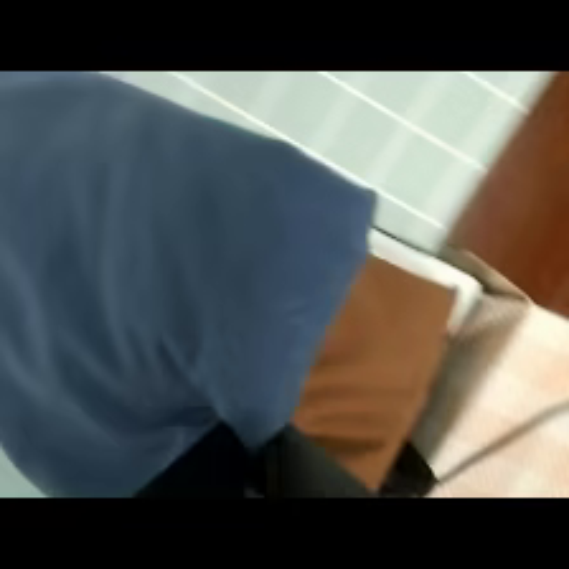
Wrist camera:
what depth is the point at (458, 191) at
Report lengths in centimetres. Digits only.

46.6

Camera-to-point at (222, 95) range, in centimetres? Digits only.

43.2

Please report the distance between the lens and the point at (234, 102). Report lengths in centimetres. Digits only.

43.4

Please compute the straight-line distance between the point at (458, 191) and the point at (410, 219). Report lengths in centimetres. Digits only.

4.5

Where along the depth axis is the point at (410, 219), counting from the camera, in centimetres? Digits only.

46.3

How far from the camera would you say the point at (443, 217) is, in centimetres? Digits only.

46.6

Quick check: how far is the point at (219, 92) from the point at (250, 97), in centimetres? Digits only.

2.3

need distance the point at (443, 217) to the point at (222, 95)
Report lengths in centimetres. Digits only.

19.8

